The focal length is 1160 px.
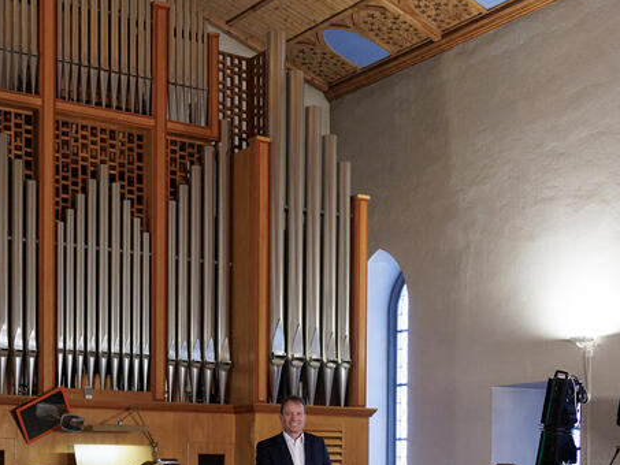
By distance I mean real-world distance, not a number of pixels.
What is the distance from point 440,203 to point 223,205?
2.43m

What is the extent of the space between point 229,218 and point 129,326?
128cm

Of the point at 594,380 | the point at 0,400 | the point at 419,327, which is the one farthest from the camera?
the point at 419,327

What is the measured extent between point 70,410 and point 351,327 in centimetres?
239

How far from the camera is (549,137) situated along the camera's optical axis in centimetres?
965

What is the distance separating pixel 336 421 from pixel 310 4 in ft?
12.3

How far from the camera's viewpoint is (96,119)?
28.3 ft

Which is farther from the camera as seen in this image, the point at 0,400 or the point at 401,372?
the point at 401,372

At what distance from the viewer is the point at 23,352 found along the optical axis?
780cm

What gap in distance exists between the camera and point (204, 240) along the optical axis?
8.92 metres

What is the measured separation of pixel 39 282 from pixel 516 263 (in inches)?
157

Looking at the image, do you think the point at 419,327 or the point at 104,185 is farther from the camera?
the point at 419,327

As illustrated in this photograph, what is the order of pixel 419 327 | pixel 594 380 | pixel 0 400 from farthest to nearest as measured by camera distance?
pixel 419 327 > pixel 594 380 > pixel 0 400

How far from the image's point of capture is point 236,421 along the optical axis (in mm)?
8696

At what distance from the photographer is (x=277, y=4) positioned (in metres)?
10.5

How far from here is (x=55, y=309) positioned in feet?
26.3

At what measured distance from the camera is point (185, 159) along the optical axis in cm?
915

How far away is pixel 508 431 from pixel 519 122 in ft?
8.43

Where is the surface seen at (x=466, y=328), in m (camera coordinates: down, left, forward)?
(0.84, -1.34, 10.22)

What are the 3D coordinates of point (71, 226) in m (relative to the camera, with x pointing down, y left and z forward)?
(-0.05, 1.71, 8.26)

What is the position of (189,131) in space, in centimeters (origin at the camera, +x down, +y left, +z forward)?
(-78, 94, 909)

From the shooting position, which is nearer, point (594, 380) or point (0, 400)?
point (0, 400)

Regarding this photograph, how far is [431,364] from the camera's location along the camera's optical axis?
10567 millimetres
